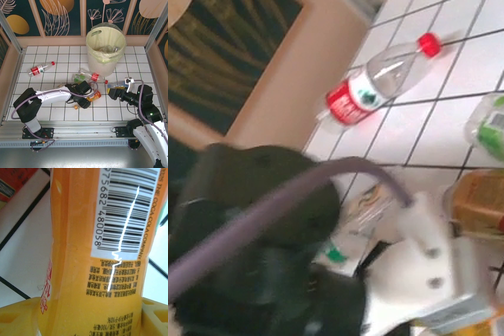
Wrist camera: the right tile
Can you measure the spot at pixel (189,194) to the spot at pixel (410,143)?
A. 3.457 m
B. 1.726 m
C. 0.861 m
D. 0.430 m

D.

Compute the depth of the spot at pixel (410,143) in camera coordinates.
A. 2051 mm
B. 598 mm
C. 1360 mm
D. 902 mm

B.

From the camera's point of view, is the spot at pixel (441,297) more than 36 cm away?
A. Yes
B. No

B.

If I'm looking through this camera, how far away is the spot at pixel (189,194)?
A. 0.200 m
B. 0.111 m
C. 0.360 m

A.

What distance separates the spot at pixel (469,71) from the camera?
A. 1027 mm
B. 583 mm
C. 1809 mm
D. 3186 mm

B.

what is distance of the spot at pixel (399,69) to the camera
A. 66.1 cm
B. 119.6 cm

A.

